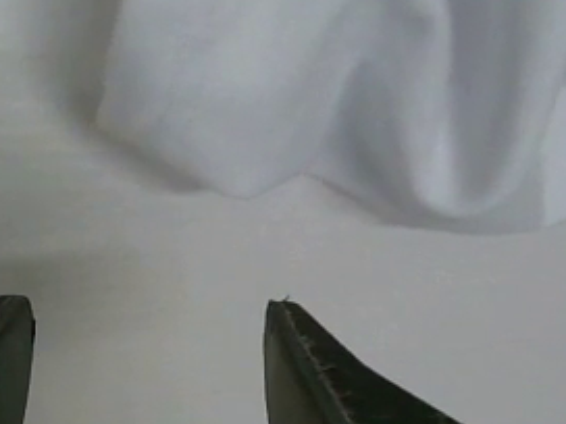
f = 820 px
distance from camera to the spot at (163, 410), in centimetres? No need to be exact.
26 centimetres.

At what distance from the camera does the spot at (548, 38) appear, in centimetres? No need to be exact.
21 centimetres.

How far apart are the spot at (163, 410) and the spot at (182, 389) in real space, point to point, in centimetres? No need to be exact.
1 centimetre.

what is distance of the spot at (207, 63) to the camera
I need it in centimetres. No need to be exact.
19 centimetres.

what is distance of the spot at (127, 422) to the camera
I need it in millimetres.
252 millimetres.

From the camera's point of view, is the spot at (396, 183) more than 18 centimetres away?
Yes.

